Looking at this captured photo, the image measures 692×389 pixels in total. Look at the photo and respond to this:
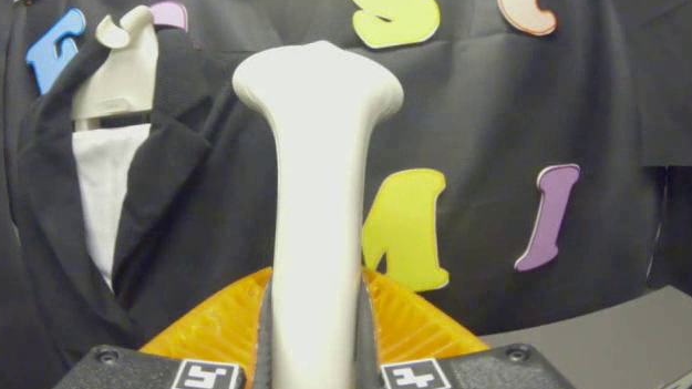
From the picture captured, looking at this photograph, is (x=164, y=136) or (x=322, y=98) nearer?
(x=322, y=98)

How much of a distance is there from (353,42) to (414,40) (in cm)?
12.8

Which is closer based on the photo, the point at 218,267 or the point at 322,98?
the point at 322,98

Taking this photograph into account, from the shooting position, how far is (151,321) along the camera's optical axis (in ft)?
0.962

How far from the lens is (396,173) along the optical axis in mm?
691

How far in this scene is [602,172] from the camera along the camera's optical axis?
26.92 inches

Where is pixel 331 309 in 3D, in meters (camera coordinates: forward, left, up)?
(0.116, 0.004, -0.045)

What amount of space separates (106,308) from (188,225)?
15.4 centimetres

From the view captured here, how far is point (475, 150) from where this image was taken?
679 millimetres

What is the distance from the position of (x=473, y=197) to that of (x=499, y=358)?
0.659m

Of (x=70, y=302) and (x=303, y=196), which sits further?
(x=70, y=302)

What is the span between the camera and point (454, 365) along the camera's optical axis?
0.076m

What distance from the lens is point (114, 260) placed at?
281mm

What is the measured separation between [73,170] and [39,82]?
77.7cm

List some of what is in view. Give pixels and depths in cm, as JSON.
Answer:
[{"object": "cream mannequin torso", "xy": [127, 67], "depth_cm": 30.4}, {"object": "white plastic handheld garment steamer", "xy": [316, 188], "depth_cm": 13.1}]

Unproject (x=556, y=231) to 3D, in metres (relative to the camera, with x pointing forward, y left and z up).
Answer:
(0.709, -0.476, -0.120)

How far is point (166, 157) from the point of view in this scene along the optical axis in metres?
0.270

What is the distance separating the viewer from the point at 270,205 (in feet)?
0.937
